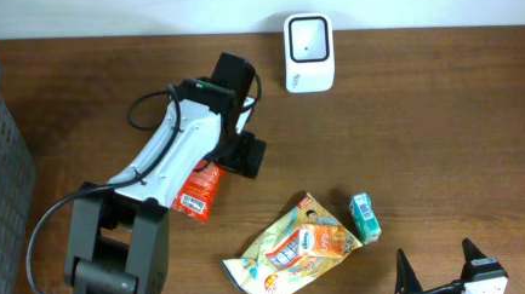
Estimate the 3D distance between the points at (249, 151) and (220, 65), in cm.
15.5
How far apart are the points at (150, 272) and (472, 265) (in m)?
0.46
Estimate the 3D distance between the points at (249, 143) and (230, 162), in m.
0.04
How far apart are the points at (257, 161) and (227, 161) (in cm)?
5.2
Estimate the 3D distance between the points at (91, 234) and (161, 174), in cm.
9.3
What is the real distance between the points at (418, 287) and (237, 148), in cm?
34.6
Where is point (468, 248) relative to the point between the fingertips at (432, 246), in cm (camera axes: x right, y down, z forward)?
4.9, 0.3, -0.4
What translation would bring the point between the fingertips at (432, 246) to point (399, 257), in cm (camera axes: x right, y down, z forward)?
-4.9, 1.4, -1.4
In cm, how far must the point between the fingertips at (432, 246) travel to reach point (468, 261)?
5.6
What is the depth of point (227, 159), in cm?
86.3
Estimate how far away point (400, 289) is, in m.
0.75
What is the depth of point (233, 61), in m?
0.76
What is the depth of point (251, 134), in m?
0.87
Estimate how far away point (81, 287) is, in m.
0.57
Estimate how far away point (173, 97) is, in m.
0.68
